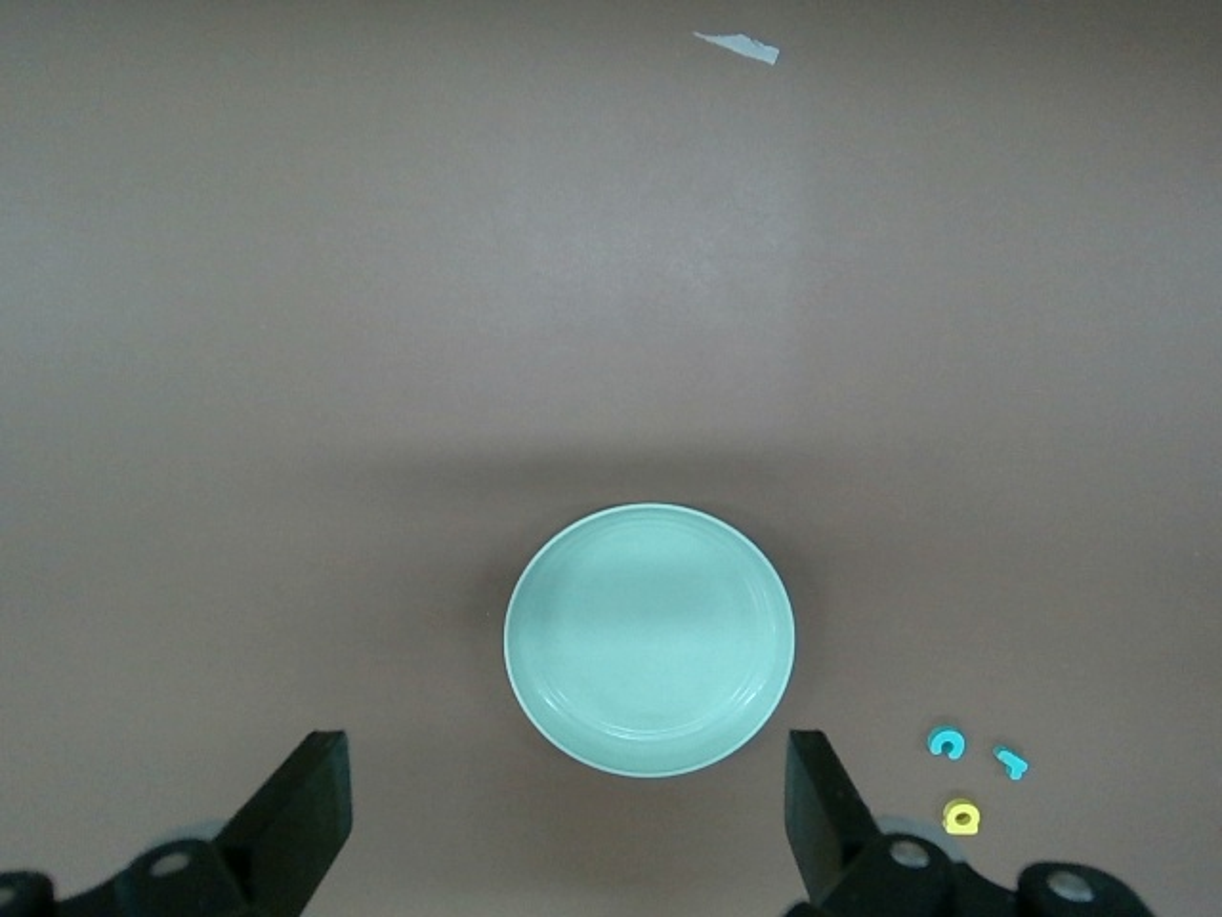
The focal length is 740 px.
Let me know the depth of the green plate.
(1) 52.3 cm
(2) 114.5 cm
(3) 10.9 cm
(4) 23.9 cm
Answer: (1)
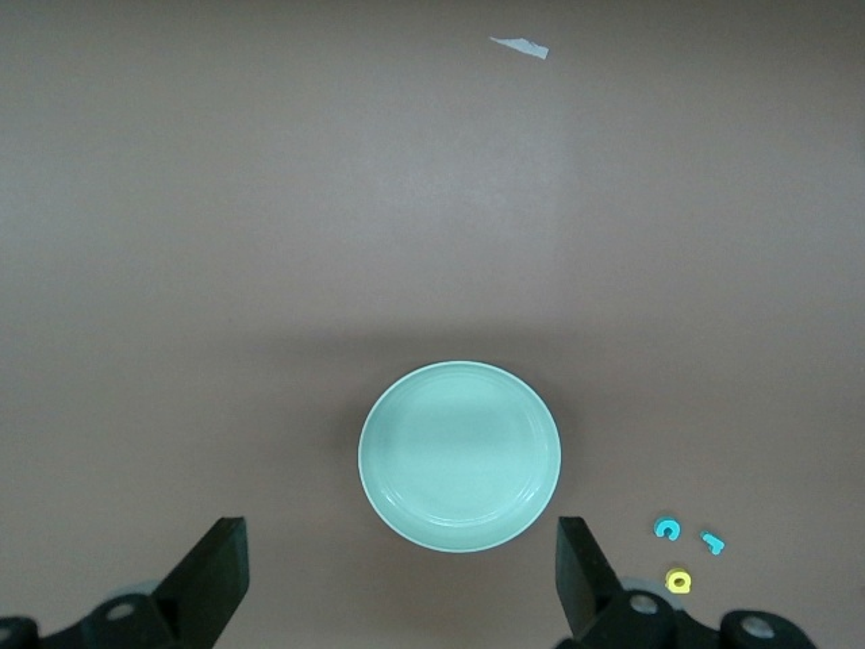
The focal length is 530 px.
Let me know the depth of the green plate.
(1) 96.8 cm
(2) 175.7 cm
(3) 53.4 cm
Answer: (3)
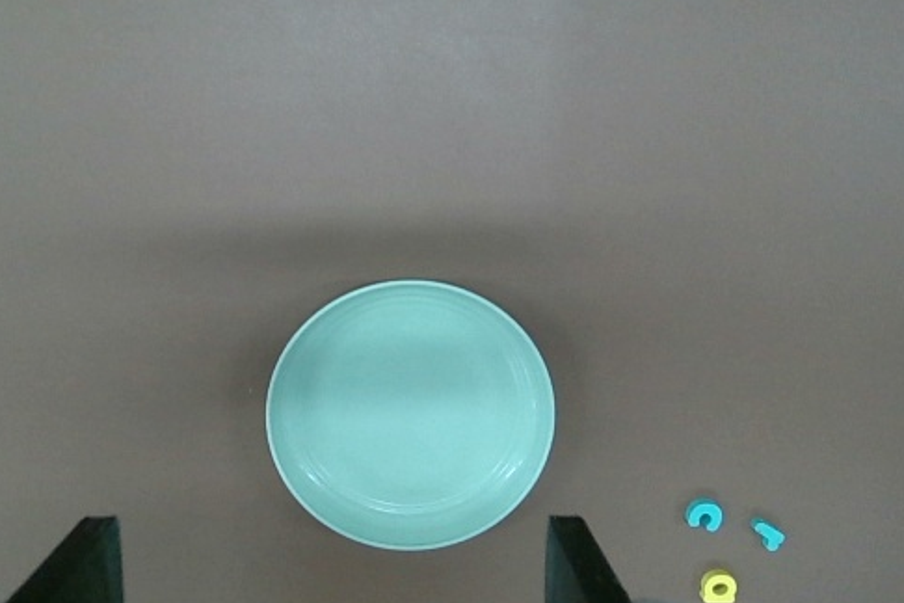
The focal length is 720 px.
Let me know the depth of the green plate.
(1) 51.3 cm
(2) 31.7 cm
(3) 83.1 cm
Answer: (1)
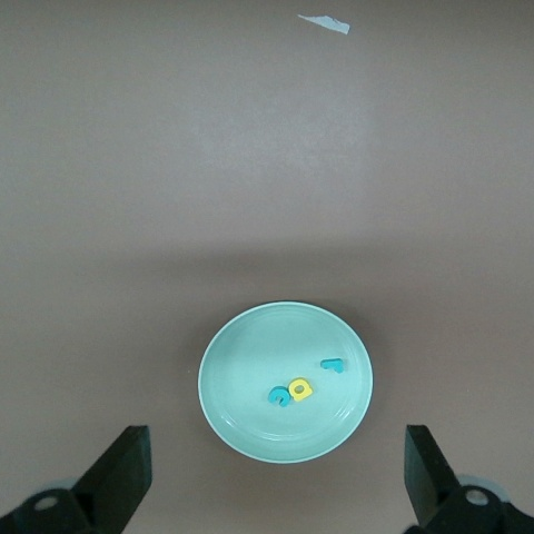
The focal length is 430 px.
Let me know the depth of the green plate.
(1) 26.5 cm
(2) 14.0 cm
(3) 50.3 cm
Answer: (3)
